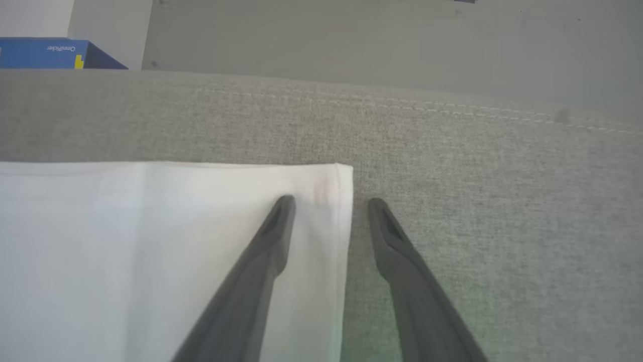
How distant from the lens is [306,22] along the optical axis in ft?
1.530

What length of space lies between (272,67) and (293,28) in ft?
0.282

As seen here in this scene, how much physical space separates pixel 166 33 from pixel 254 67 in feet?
0.629

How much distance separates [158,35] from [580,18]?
0.857 metres

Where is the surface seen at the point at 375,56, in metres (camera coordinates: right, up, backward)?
(0.101, 0.232, -0.462)

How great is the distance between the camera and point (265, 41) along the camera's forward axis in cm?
46.5

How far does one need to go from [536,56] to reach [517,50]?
0.039 meters

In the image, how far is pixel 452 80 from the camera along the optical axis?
460 millimetres

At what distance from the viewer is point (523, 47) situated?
47.0cm

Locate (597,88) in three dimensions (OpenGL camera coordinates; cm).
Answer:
(54.2, 18.2, -45.9)

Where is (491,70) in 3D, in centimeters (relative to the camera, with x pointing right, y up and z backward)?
(32.2, 20.9, -46.2)

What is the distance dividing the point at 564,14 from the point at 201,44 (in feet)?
2.407

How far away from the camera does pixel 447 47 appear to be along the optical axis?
18.34 inches

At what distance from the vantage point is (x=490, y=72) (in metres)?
0.462

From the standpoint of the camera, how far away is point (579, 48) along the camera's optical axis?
1.549ft

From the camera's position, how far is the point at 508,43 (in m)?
0.469

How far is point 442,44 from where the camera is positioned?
46.6cm

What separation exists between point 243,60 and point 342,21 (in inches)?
7.93
